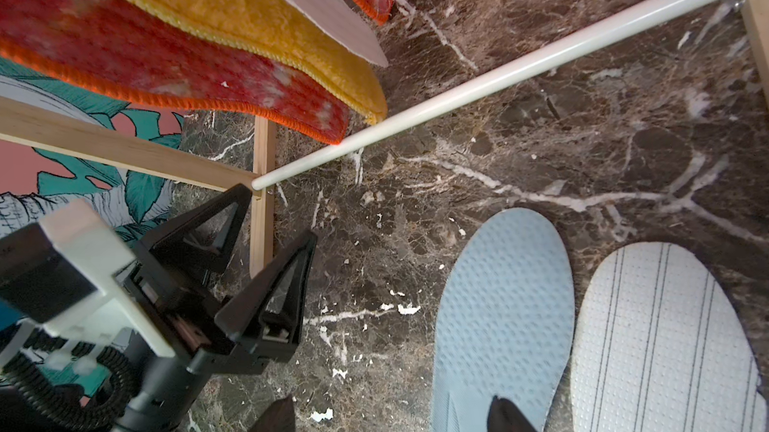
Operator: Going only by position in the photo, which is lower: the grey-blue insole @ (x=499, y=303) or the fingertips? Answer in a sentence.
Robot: In the photo, the fingertips appear lower than the grey-blue insole @ (x=499, y=303).
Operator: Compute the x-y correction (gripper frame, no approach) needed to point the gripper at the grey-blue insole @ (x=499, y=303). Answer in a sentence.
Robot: The in-plane displacement from the gripper axis to the grey-blue insole @ (x=499, y=303) amounts to 0.072 m to the right and 0.048 m down.
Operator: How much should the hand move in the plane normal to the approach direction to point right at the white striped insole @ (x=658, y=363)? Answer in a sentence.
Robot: Move 0.137 m to the right and 0.042 m down.
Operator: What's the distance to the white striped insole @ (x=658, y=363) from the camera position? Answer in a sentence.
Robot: The depth is 0.163 m.
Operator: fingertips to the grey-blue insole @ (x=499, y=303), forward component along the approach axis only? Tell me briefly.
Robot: About 0.108 m along the axis.
